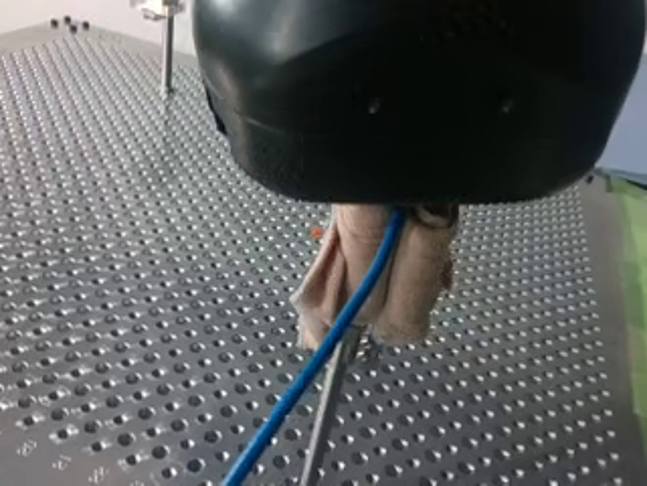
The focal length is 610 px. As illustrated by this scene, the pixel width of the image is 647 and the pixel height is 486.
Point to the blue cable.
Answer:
[338, 331]

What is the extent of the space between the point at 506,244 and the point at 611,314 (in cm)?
12.0

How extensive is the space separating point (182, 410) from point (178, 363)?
0.128ft

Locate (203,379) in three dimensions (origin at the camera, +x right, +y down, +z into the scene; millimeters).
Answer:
(-73, 83, 376)

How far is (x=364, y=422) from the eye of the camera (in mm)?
368

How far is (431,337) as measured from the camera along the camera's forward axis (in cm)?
45.0

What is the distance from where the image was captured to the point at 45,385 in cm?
35.2

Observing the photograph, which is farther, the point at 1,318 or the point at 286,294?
the point at 286,294

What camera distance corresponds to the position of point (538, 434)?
0.384m

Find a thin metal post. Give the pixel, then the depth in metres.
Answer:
(322, 430), 0.280 metres

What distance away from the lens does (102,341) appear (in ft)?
1.280

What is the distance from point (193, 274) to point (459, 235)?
266 millimetres

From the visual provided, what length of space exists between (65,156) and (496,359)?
16.74 inches

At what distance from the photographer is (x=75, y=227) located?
1.617 feet

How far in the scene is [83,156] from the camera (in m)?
0.593

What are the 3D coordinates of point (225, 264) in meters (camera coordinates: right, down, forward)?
(-0.077, 0.017, 0.485)

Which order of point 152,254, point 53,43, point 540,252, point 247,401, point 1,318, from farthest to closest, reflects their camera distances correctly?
point 53,43
point 540,252
point 152,254
point 1,318
point 247,401

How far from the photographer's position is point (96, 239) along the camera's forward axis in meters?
0.482

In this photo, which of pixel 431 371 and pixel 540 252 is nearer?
pixel 431 371
